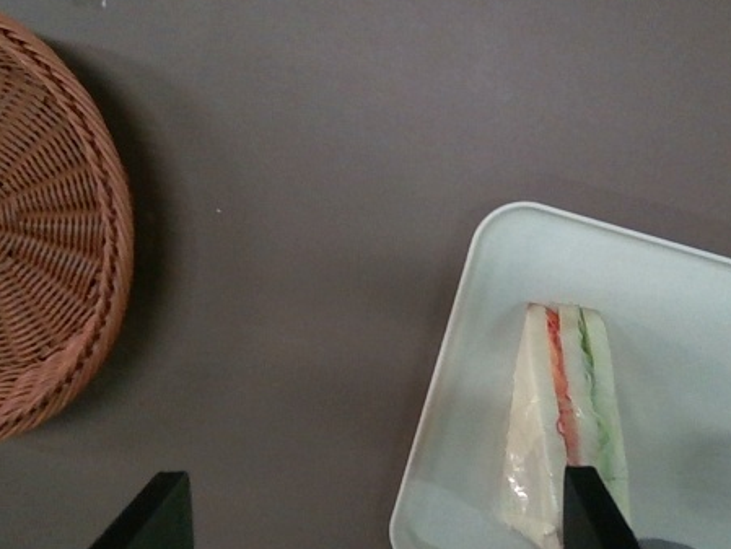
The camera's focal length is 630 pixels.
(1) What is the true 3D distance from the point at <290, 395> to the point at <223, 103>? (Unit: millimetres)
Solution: 205 millimetres.
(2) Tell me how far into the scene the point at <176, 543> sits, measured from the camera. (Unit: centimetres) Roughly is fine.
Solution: 15 centimetres.
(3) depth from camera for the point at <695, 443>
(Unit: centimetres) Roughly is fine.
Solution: 39 centimetres.
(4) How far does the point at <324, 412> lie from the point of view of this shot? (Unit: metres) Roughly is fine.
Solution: 0.45 metres.
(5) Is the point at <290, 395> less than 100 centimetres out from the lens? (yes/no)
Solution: Yes.
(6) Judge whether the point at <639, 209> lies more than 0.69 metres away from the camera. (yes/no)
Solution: No.
